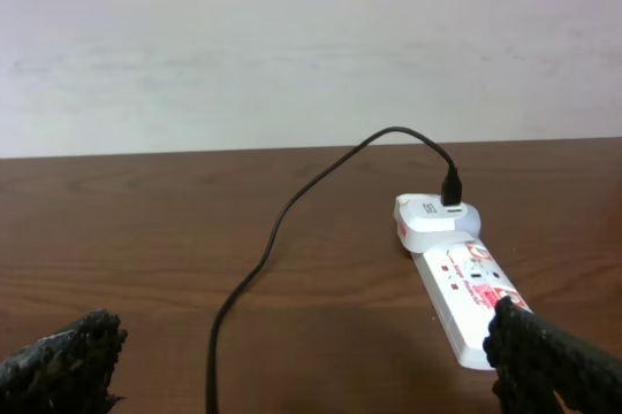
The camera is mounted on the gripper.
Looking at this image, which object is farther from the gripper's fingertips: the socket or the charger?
The charger.
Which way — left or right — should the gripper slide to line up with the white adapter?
Right.
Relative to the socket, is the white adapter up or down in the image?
Up.
